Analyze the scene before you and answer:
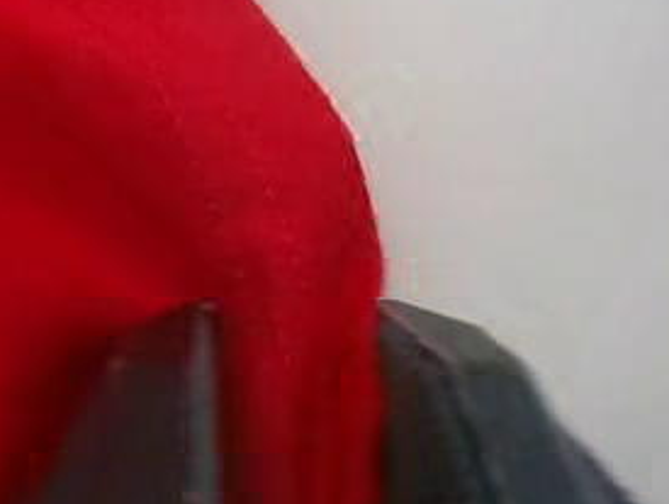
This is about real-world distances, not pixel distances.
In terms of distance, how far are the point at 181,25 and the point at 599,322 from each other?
0.056m

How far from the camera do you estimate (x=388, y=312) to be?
0.092m

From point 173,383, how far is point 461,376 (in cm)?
2.3

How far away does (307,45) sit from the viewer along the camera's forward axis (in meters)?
0.116

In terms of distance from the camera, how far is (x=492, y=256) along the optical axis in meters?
0.105

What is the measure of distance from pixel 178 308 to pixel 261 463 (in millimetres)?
16

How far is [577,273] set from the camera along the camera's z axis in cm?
10.4

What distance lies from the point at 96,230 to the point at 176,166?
11 mm

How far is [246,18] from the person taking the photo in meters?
0.113

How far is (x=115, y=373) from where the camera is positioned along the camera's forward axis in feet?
0.247

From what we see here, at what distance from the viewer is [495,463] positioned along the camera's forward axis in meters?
0.072

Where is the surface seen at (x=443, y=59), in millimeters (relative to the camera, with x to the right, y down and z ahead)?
(12, -22, 115)

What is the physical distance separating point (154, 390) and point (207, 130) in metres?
0.034

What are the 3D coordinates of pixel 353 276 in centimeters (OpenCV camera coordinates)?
(0.2, 0.2, 9.7)

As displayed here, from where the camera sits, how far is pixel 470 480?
7.2cm

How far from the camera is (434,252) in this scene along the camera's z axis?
0.343 feet

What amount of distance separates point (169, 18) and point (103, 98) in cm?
1.6

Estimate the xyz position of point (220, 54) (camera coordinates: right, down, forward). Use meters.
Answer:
(-0.013, -0.022, 0.107)
